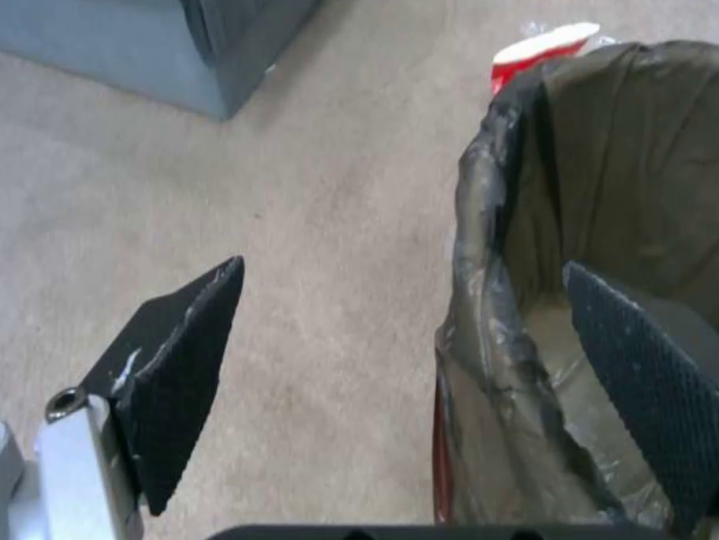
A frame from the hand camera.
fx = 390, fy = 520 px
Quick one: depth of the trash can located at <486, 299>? The depth is 150 mm.
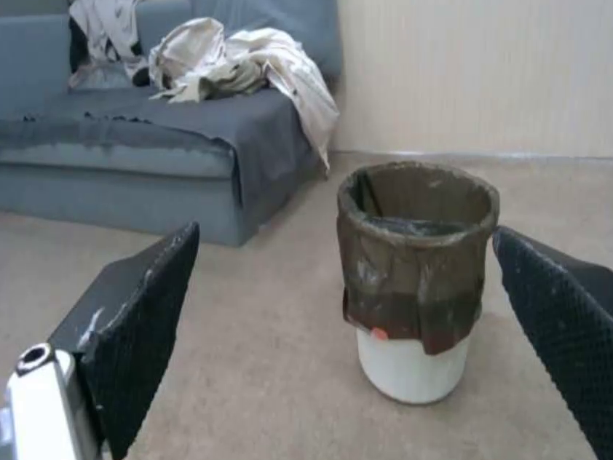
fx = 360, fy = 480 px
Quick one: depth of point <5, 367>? The depth is 736 mm.
